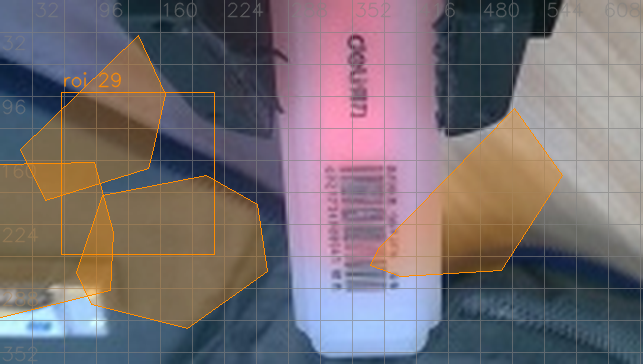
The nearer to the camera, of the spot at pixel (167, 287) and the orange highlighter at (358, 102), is the orange highlighter at (358, 102).
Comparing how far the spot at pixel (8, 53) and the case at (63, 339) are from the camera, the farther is the case at (63, 339).
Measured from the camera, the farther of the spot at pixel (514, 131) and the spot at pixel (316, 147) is the spot at pixel (514, 131).
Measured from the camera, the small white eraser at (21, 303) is 195 millimetres away.
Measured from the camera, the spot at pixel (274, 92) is 97 millimetres away.
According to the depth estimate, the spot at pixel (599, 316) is 175 millimetres from the camera.
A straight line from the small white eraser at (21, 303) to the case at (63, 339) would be 25 millimetres long.
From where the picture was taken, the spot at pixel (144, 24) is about 74 millimetres away.
